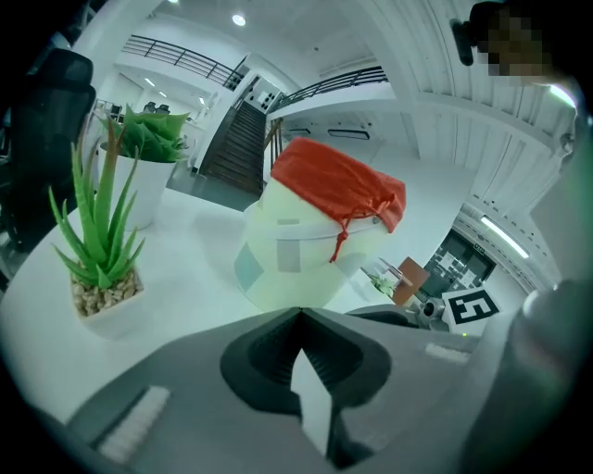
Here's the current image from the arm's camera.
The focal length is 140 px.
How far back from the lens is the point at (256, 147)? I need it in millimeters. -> 3060mm
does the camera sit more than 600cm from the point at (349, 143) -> nope
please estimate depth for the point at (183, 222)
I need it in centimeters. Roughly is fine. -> 20cm
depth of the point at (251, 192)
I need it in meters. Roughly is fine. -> 2.73m
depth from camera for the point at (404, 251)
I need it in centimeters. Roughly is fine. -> 194cm
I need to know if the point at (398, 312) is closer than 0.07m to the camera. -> nope
